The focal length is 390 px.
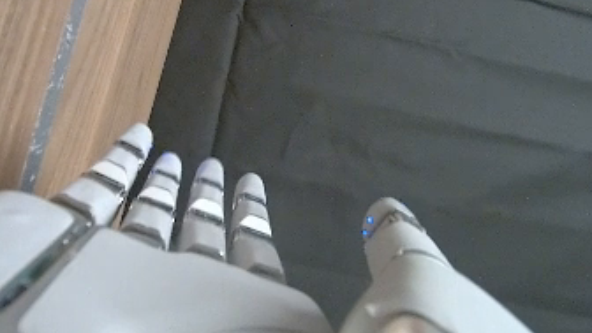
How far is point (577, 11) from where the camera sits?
1.884 ft

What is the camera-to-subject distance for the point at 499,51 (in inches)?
21.84

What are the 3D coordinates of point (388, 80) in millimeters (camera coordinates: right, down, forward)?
(115, -103, 526)

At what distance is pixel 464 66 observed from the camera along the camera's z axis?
1.791 feet

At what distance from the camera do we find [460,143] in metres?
0.55

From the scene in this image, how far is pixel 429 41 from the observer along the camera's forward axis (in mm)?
537

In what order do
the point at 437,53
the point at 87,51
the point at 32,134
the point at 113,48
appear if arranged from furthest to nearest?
the point at 437,53 → the point at 113,48 → the point at 87,51 → the point at 32,134

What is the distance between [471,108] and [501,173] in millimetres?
88

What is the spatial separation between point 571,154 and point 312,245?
14.26 inches

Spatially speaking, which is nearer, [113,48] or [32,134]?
[32,134]

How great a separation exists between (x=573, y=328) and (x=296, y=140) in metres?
0.43

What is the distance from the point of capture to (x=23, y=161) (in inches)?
7.73

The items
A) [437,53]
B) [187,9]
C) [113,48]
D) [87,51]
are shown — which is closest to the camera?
[87,51]

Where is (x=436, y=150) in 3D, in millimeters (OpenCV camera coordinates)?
(176, -19, 539)

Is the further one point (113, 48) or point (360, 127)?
point (360, 127)

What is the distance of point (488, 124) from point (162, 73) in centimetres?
42.6

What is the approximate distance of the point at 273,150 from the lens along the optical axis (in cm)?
49.7

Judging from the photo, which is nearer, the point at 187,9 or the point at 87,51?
the point at 87,51

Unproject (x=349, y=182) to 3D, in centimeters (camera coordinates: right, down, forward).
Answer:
(6.5, 1.8, 51.7)

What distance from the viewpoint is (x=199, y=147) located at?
1.567 ft

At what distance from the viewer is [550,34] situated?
1.863 ft

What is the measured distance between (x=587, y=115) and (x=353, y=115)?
1.032ft

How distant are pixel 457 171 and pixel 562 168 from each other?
144mm
